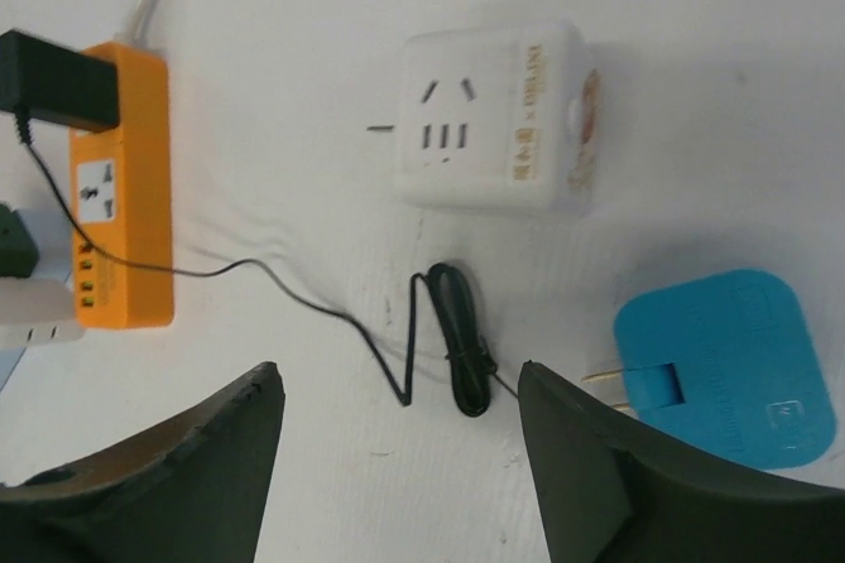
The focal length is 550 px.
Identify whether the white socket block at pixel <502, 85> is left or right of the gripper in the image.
Right.
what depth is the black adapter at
About 26.2 cm.
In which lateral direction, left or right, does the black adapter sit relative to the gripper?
Left.
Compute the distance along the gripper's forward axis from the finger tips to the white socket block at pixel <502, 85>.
About 7.5 cm.
